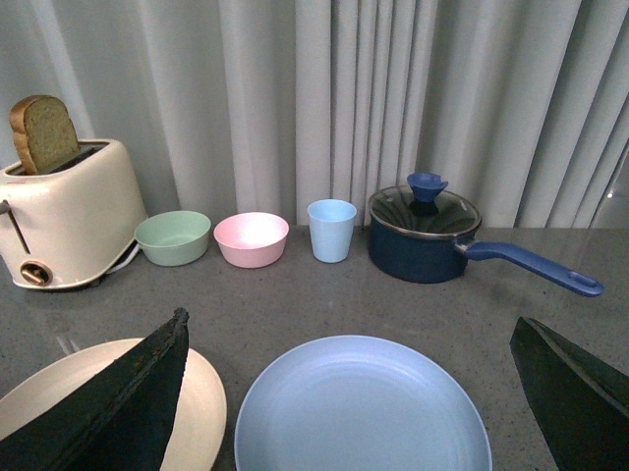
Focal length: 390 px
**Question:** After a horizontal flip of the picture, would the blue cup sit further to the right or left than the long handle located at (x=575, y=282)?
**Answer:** Right

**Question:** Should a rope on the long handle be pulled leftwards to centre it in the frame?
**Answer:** Yes

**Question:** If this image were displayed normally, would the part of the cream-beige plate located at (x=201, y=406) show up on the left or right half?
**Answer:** Left

